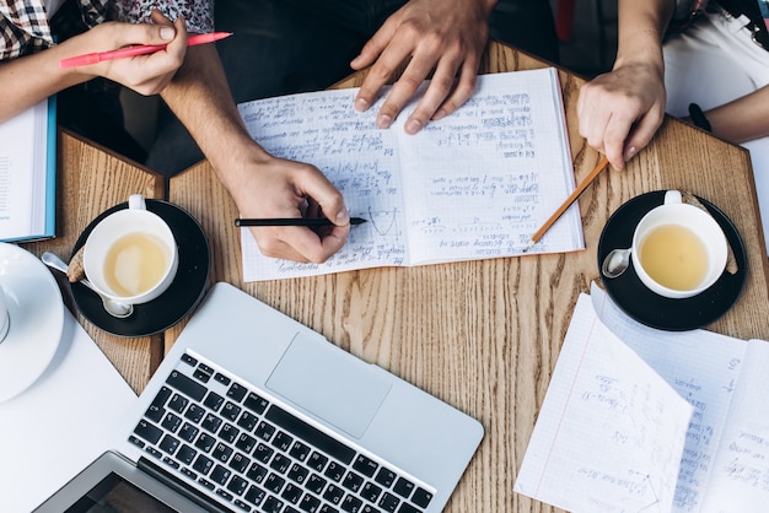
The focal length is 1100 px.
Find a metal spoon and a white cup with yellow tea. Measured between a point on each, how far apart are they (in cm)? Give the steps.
Metal spoon: pixel (106, 301), depth ≈ 106.8 cm
White cup with yellow tea: pixel (132, 254), depth ≈ 106.6 cm
Gap in the image plane ≈ 5.2 cm
Depth gap = 106.8 − 106.6 = 0.2 cm
Total distance = √(gap in the image plane² + depth gap²) = √(5.2² + 0.2²) = 5.2 cm
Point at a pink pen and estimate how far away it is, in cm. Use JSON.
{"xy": [136, 50], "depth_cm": 104.9}
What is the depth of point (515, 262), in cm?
108.0
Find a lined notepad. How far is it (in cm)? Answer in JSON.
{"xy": [430, 173], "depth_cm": 110.4}
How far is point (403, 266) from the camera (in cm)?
108.4
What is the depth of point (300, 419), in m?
1.05
